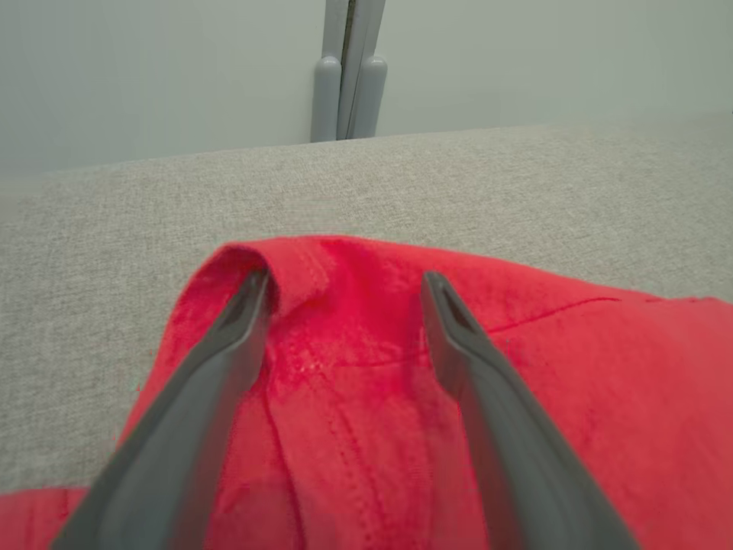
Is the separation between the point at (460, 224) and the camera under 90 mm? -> no
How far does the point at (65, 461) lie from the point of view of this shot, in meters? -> From where the picture was taken, the point at (65, 461) is about 0.102 m away.
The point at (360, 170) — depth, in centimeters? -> From the lens, the point at (360, 170) is about 21.2 cm away.
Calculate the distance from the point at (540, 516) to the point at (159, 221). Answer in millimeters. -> The distance separating the point at (540, 516) and the point at (159, 221) is roughly 169 mm.
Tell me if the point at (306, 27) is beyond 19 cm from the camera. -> yes
